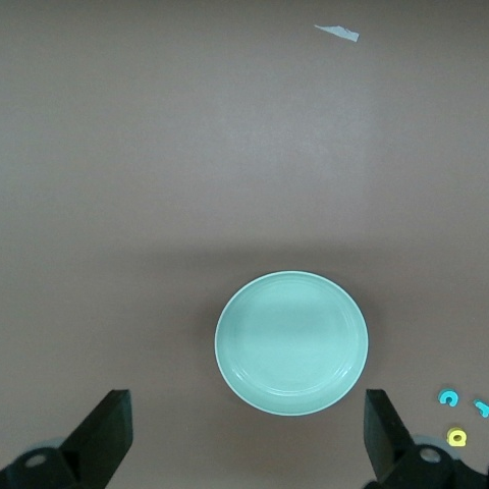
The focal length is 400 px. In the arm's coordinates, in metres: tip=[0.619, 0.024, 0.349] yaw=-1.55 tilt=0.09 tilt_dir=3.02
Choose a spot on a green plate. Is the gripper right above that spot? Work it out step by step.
Green plate: at (291, 344)
Where the gripper would land: (269, 247)
Gap right in the image ≈ 0.027 m
Gap up in the image ≈ -0.133 m
Image right, in the arm's axes = (cos(yaw), sin(yaw)) = (cos(-1.55), sin(-1.55)) = (0.021, -1.000)
Image up, in the arm's axes = (-sin(yaw), cos(yaw)) = (1.000, 0.021)
Move = gap right · image right + gap up · image up = 0.027 · (0.021, -1.000) + (-0.133) · (1.000, 0.021) = (-0.132, -0.030) m
Goal = tip + move = (0.619, 0.024) + (-0.132, -0.030) = (0.487, -0.006) m
Length of the move = √((-0.132)² + (-0.030)²) = 0.135 m
Lined up (within 0.02 m)? 0.135 ≥ 0.02, so no
